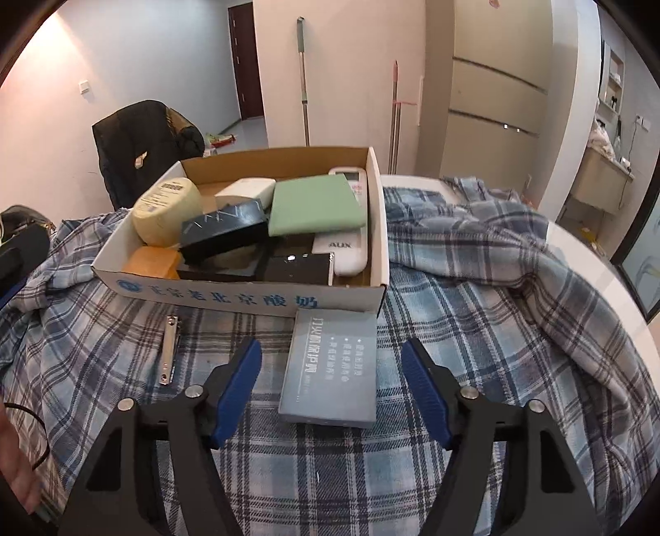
How far from the camera would you say pixel (265,370) is?
Answer:
14.1 cm
does the green flat box near (316,204) sit further than 30 cm away from the lens
Return a boolean.
Answer:
false
If you stretched a string from the AUX remote near (349,243) straight to the round cream tub near (165,210), how long would it be?
Answer:
15.5 cm
In this picture, how far from the camera is pixel (523,355)?
Answer:
13.1 cm
Let me check the distance from the plaid cloth near (474,313) to the orange block near (151,262).
Answer:
25.8 cm
Does pixel (386,397) lie farther from the camera than the dark box near (223,231)? Return a boolean.
Answer:
false
What is the depth value of the AUX remote near (349,243)?
Answer:
18.3 cm
Which is closest to the camera between pixel (293,72) and the plaid cloth near (474,313)?
Answer:
the plaid cloth near (474,313)
